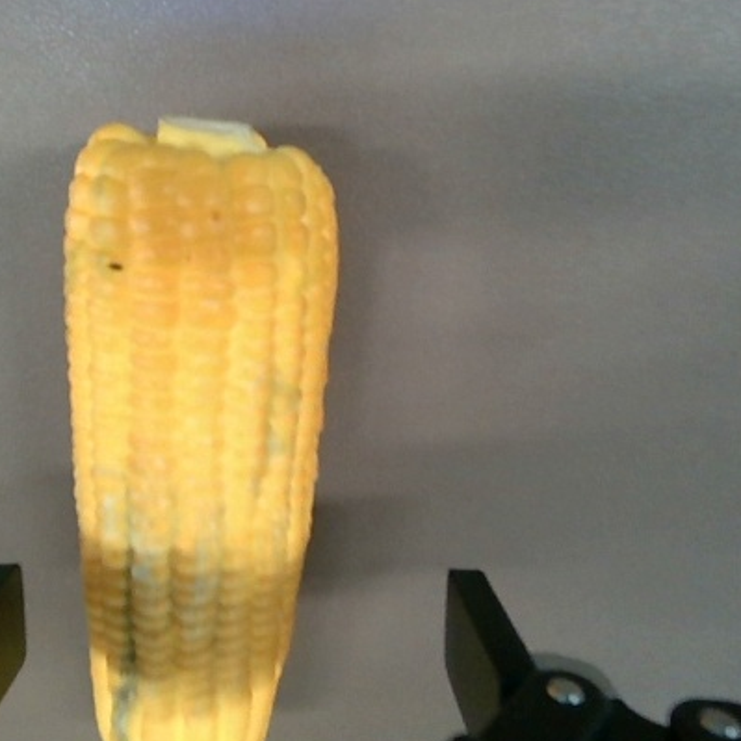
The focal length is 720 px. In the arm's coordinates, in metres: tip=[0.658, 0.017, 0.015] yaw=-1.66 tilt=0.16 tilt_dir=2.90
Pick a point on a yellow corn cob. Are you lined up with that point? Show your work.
Yellow corn cob: at (199, 227)
Spot straight below the gripper: (241, 585)
Offset right in the picture ~ -0.002 m
Offset up in the picture ~ 0.087 m
Picture right, in the arm's axes = (cos(yaw), sin(yaw)) = (cos(-1.66), sin(-1.66)) = (-0.089, -0.996)
Picture up, in the arm's axes = (-sin(yaw), cos(yaw)) = (0.996, -0.089)
Move = offset right * picture right + offset up * picture up = -0.002 * (-0.089, -0.996) + 0.087 * (0.996, -0.089) = (0.087, -0.006) m
Goal = tip + move = (0.658, 0.017) + (0.087, -0.006) = (0.745, 0.011) m
Length of the move = sqrt(0.087**2 + (-0.006)**2) = 0.087 m
Lined up (within 0.02 m)? 0.087 >= 0.02, so no
